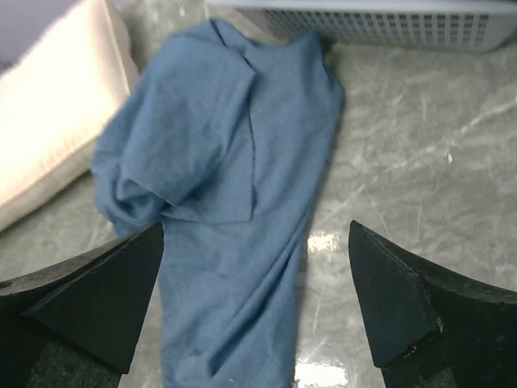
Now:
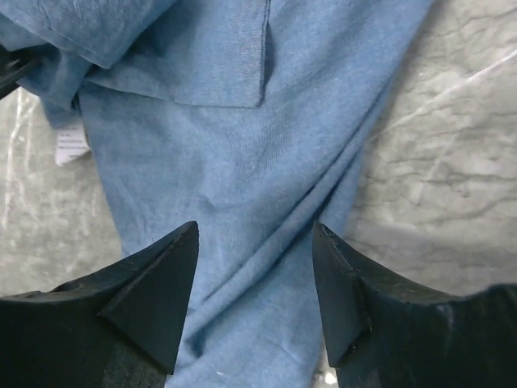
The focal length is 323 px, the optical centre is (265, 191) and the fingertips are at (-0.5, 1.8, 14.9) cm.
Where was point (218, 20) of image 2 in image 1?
[230, 183]
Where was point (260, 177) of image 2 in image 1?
[251, 255]
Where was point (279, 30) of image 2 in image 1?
[258, 187]
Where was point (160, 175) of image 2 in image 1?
[194, 264]
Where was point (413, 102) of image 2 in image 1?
[321, 215]
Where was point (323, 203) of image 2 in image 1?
[284, 266]
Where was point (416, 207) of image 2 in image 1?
[331, 265]
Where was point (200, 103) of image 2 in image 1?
[219, 222]
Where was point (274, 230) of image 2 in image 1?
[261, 282]
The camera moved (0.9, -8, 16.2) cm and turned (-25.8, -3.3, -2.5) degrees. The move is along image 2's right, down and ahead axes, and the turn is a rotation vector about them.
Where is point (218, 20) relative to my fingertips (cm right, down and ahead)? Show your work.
In image 1: (230, 183)
Lens distortion: small
With the camera's turn undone = (230, 183) rotated by (25.8, 3.3, 2.5) degrees = (250, 24)
Disparity in x = 250 − 218 = 32 px
Pixels from centre = 250 − 265 = -15 px
Depth = (focal length × move right − pixels from centre × move ahead) / disparity = (323 × 0.9 − (-15) × 16.2) / 32 = (290.7 − (-243)) / 32 = 533.7 / 32 = 16.7 cm
Right of the camera = (x − centre x) × depth / focal length = (218 − 265) × 16.7 / 323 = -2.4 cm
Down from the camera = (y − centre y) × depth / focal length = (20 − 191) × 16.7 / 323 = -8.8 cm
From the fingertips = (right, down, depth) − fingertips = (-2.4, -8.8, 16.7) − (-0.5, 1.8, 14.9) = (-1.9, -10.6, 1.8) cm
Is that point where the fingertips would close? no
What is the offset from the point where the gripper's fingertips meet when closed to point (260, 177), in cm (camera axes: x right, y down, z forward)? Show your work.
In image 1: (251, 255)
Lens distortion: small
With the camera's turn undone = (251, 255) rotated by (25.8, 3.3, 2.5) degrees = (270, 107)
Disparity in y = 107 − 177 = -70 px
Pixels from centre = 107 − 191 = -84 px
Depth = (focal length × move down − pixels from centre × move ahead) / disparity = (323 × (-8) − (-84) × 16.2) / (-70) = (-2584 − (-1360.8)) / (-70) = -1223.2 / (-70) = 17.5 cm
Right of the camera = (x − centre x) × depth / focal length = (260 − 265) × 17.5 / 323 = -0.3 cm
Down from the camera = (y − centre y) × depth / focal length = (177 − 191) × 17.5 / 323 = -0.8 cm
From the fingertips = (right, down, depth) − fingertips = (-0.3, -0.8, 17.5) − (-0.5, 1.8, 14.9) = (0.2, -2.6, 2.6) cm
Is that point where the fingertips would close? no
